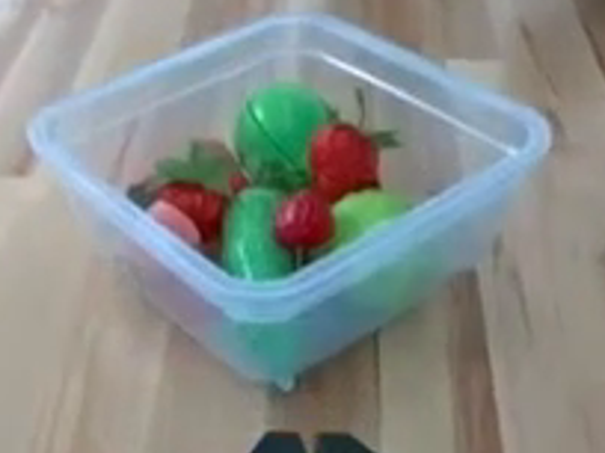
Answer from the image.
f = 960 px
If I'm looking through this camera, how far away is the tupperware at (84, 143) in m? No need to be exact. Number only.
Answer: 0.42
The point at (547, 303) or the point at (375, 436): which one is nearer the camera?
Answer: point at (375, 436)
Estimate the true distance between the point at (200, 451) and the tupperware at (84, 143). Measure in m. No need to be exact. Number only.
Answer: 0.15
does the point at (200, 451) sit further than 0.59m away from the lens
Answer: no
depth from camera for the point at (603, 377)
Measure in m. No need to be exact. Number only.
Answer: 0.38
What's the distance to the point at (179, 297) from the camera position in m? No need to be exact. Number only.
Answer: 0.38
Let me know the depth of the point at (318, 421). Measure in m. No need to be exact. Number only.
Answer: 0.36
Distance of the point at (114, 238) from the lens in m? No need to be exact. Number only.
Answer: 0.40
